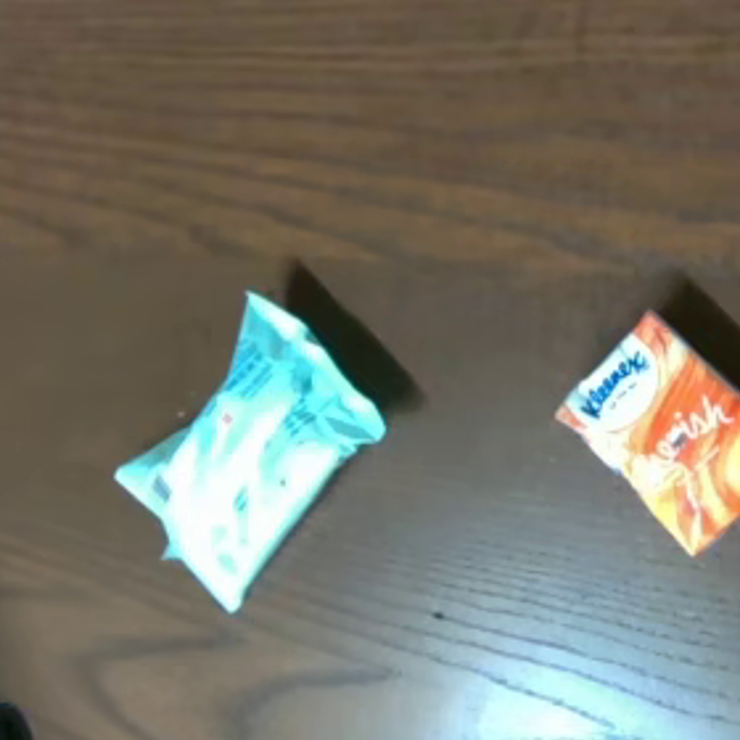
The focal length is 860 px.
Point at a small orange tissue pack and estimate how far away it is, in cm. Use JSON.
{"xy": [672, 426], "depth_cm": 29.4}
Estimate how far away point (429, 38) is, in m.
0.35
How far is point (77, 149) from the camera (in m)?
0.42
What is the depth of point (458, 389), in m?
0.36
